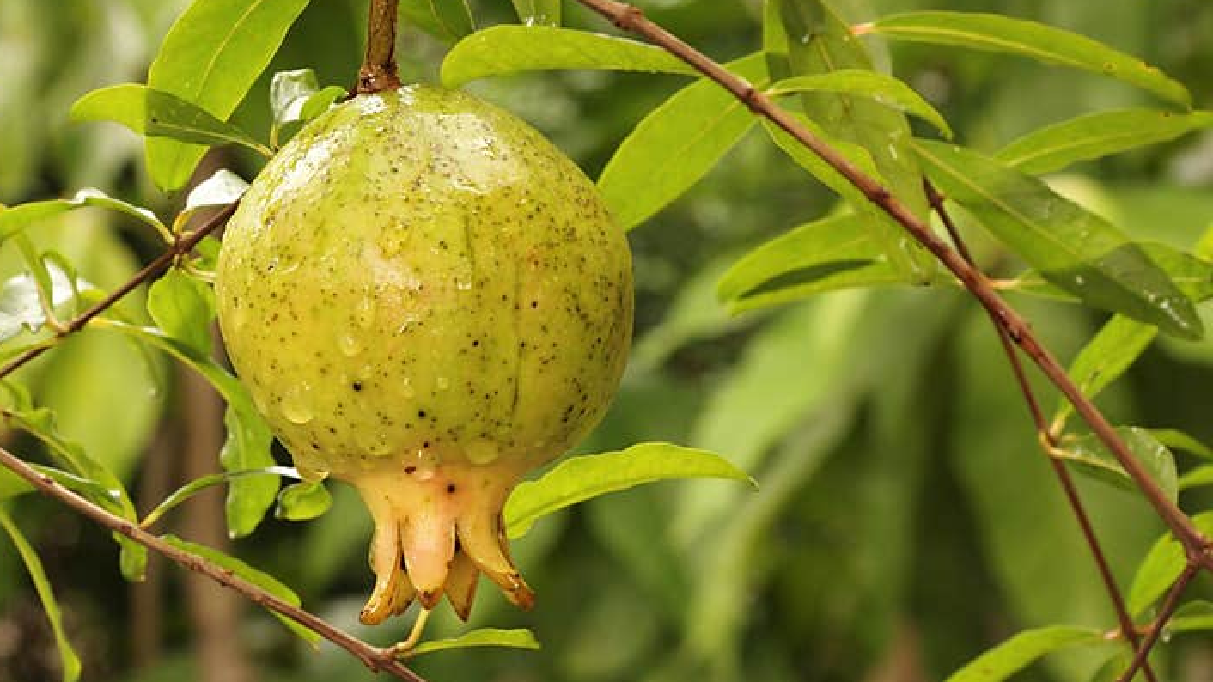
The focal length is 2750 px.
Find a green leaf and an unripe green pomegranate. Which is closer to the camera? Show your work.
Green leaf: pixel (1028, 45), depth ≈ 49.4 cm
Unripe green pomegranate: pixel (428, 323), depth ≈ 42.4 cm
Depths: 42.4 < 49.4
Closer: unripe green pomegranate
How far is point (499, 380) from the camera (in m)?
0.426
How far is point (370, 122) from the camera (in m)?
0.442
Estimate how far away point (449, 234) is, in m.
0.427
